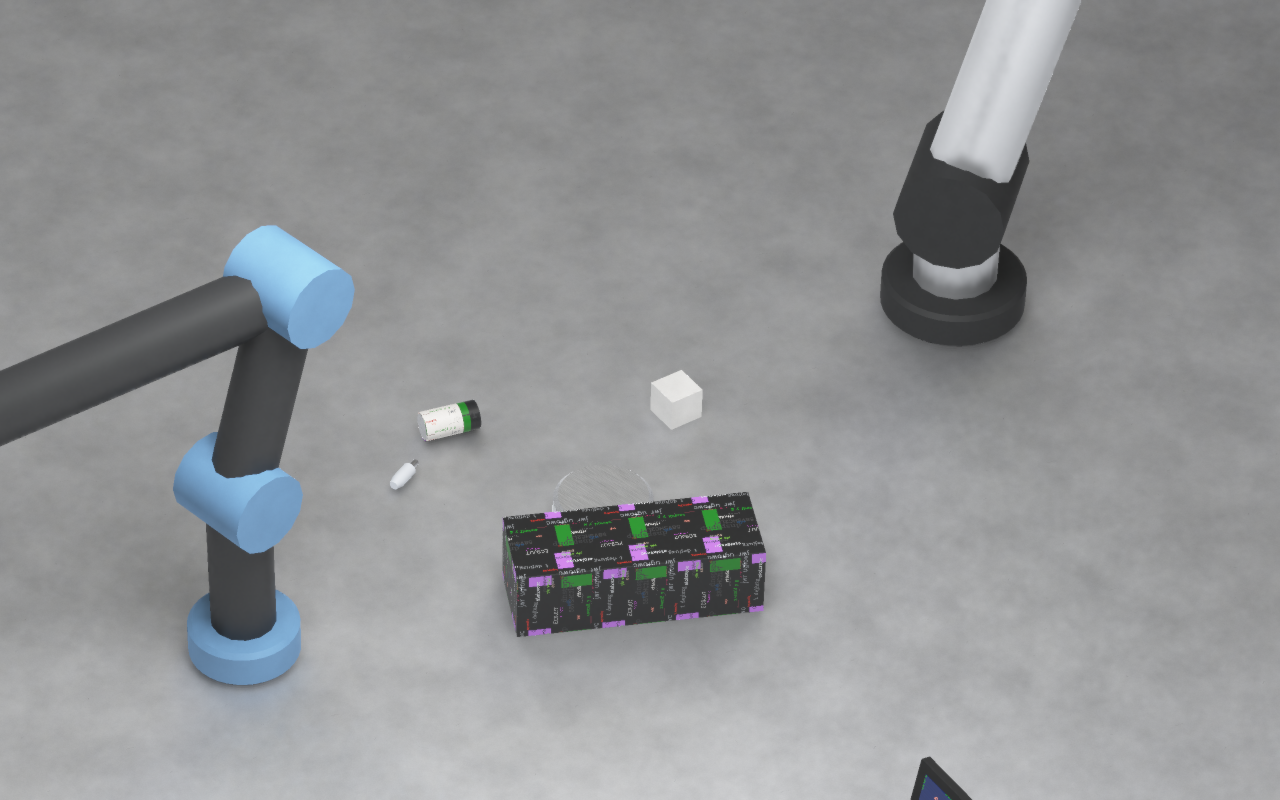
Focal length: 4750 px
Planning a pinch grasp: is the box at pixel (633,564) narrower than the 4 cm finger gap?
A. No
B. Yes
=> A
Work out how long the box at pixel (633,564) is.
A. 22 cm
B. 13 cm
C. 4 cm
D. 8 cm
=> A
Give the 3D distance separating the plug at pixel (403,474) and the box at pixel (633,564).
A. 38 cm
B. 18 cm
C. 56 cm
D. 26 cm
=> D
Tell me the distance from the camera to the battery at pixel (449,420).
A. 409 cm
B. 257 cm
=> A
